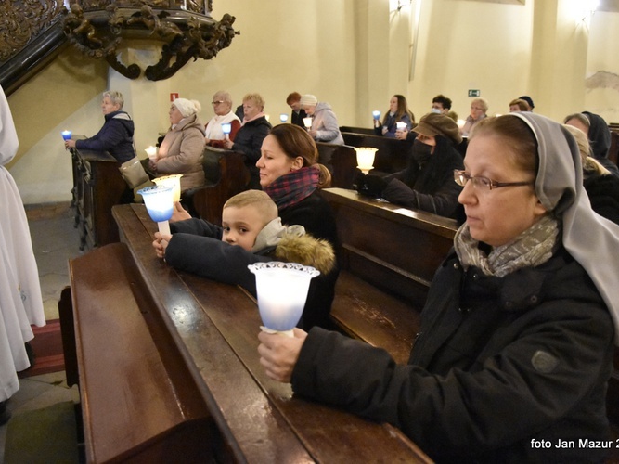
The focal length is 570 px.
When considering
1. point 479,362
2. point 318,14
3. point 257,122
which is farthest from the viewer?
point 318,14

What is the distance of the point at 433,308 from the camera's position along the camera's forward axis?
1.35m

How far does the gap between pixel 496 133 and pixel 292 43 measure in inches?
365

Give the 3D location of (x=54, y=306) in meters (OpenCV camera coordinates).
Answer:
(-1.91, 0.56, 4.24)

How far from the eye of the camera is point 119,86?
8.02 m

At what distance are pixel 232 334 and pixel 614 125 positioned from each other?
8.79 meters

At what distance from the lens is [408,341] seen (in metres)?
2.24

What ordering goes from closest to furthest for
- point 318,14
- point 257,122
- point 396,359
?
1. point 396,359
2. point 257,122
3. point 318,14

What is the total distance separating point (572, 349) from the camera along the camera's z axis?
1.04 m

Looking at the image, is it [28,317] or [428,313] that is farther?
[28,317]

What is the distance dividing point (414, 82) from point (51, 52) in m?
6.80

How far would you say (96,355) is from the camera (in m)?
1.52

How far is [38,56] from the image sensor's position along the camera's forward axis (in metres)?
7.00

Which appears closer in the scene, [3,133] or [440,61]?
[3,133]

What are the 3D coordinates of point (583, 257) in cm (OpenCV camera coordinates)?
(53, 5, 110)

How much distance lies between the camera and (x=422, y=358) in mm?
1307

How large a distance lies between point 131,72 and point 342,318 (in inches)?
252

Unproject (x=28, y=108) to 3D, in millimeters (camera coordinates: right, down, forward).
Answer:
(-4000, -1762, 8063)

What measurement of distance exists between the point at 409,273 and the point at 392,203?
56 cm

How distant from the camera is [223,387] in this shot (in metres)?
1.17

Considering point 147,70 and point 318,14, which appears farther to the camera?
point 318,14

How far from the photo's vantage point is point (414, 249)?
106 inches

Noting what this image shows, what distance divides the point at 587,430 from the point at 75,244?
582 cm
